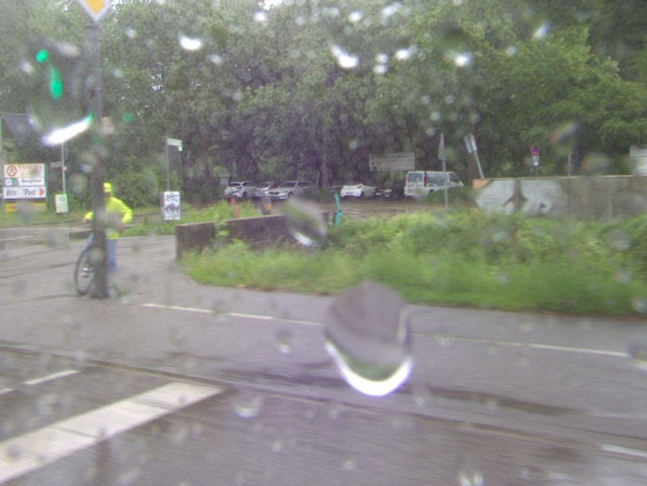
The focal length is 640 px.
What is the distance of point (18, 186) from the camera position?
31.6m

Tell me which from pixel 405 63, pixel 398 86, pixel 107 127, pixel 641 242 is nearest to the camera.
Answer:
pixel 107 127

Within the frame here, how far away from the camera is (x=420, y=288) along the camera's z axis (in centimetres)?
870

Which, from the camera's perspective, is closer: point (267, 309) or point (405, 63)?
point (267, 309)

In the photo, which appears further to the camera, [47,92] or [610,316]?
[47,92]

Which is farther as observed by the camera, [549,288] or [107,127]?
[107,127]

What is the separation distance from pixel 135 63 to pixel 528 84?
37633 mm

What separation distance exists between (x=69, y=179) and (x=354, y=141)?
73.8 ft

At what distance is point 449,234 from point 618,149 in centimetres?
2222

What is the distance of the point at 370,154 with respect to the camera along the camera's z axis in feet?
172

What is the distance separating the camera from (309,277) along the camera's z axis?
950 centimetres

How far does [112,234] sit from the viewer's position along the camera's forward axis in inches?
393

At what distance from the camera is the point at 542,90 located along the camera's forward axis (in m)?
34.6

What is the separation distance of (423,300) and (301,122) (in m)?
35.6

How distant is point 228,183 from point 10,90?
857 inches

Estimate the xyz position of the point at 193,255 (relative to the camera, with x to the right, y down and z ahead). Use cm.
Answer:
(-245, 21, 1206)

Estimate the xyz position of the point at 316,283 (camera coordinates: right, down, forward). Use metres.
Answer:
(-0.11, 0.55, 9.31)

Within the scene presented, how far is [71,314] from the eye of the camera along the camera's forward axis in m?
8.23

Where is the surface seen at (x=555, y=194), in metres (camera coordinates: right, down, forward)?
(5.60, -1.14, 15.80)

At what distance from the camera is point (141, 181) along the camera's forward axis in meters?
37.2

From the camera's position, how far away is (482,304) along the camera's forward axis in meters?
8.00

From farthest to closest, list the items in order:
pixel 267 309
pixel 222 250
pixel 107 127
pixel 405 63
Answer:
pixel 405 63 → pixel 222 250 → pixel 107 127 → pixel 267 309

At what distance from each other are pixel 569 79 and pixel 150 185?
23967 millimetres
